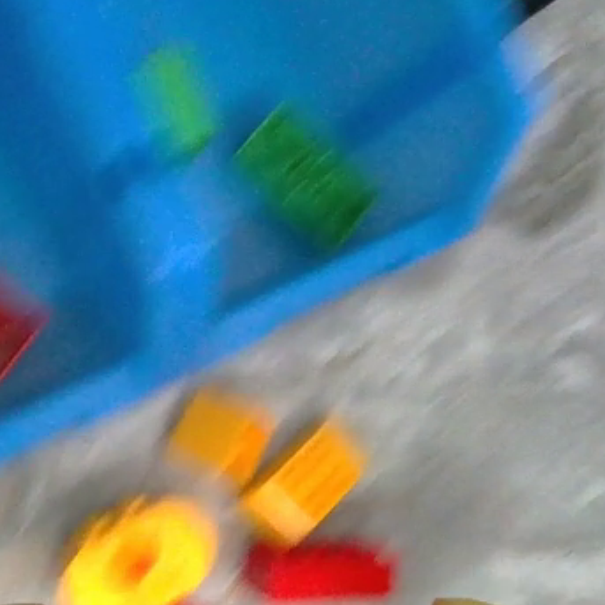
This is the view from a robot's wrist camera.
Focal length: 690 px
length (the green hollow brick at [307, 180]) (mm) = 64
the green hollow brick at [307, 180] grasp width (mm) = 39
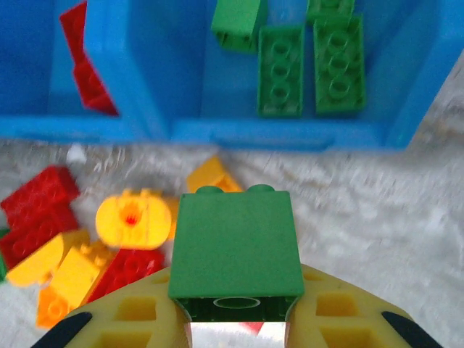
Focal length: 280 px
length (the small green brick at [338, 47]) (mm) = 67
the small green brick at [338, 47] grasp width (mm) = 33
